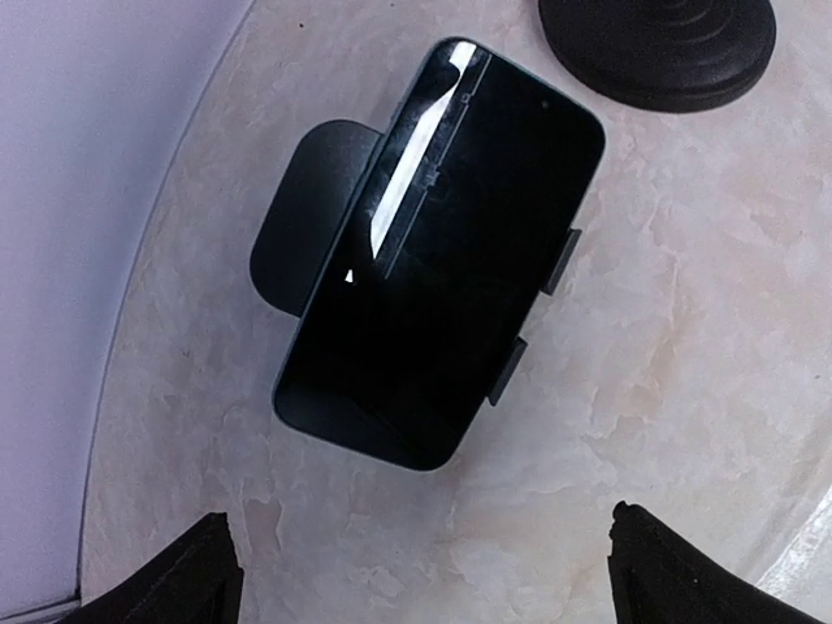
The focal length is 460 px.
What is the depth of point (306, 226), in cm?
14.6
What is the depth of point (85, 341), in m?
0.315
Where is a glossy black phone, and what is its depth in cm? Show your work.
Location: (469, 194)
Edges: (348, 216), (530, 307)
Size in the image = √((530 − 348)² + (307 − 216)²) = 203 px
True size ≈ 6.7 cm
Depth = focal length × true size / size in the image = 460 × 6.7 / 203 = 15.2 cm
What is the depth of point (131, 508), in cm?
28.5
